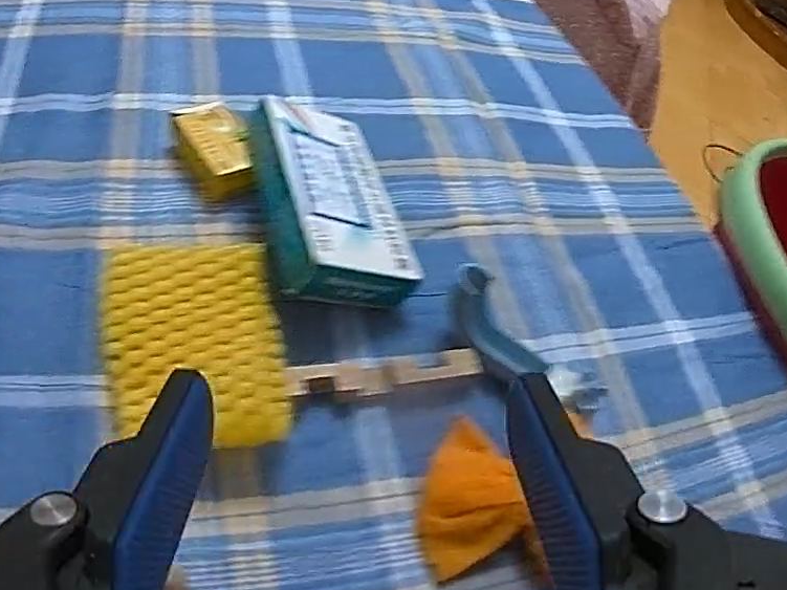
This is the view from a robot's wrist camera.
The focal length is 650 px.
(1) Which is smaller in real life, the teal box @ (336, 241) or the yellow box @ (209, 133)?
Solution: yellow box
(2) Seen from the wrist camera, is moving the teal box @ (336, 241) toward the yellow box @ (209, 133) a move to the right or to the left?
Solution: left
(3) Against the teal box @ (336, 241), is the yellow box @ (209, 133) down or up in the picture?
Solution: up
